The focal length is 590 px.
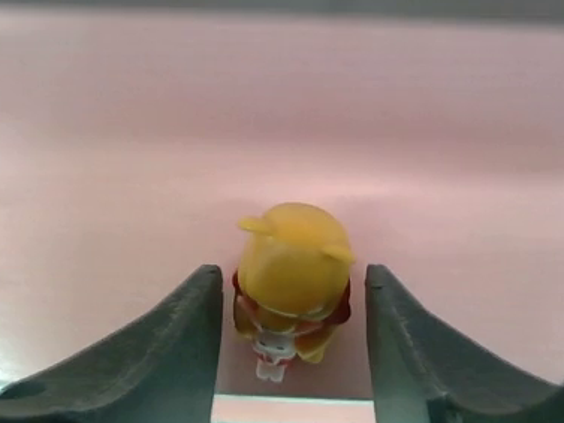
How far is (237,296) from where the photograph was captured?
13.5cm

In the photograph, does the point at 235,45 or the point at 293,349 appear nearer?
the point at 293,349

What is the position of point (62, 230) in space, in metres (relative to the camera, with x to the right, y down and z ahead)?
(-0.061, 0.005, 0.167)

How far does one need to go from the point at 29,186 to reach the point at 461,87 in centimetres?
13.3

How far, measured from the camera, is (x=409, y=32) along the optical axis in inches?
7.45

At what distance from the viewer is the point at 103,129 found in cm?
17.9

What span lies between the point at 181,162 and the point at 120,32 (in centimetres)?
5.3

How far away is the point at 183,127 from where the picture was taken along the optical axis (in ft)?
0.585

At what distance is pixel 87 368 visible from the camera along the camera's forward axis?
0.086 meters

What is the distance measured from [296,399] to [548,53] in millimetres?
134

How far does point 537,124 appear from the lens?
0.175 m

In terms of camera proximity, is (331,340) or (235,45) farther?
(235,45)

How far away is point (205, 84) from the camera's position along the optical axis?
0.184 meters

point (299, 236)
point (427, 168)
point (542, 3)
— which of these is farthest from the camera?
point (542, 3)

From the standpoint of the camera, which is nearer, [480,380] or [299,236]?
[480,380]

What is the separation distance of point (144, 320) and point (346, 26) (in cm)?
12.5

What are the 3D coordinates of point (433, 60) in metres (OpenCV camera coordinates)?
(0.049, -0.048, 0.185)

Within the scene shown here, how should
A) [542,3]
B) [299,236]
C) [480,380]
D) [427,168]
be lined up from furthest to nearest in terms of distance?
[542,3] > [427,168] > [299,236] > [480,380]

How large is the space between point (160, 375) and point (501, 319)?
101 mm

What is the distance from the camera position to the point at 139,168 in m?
0.174

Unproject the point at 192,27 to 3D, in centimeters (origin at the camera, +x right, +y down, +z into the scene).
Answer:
(-2.9, -6.0, 19.2)

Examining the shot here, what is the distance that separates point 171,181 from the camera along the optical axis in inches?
6.77

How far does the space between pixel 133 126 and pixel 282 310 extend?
0.083 m
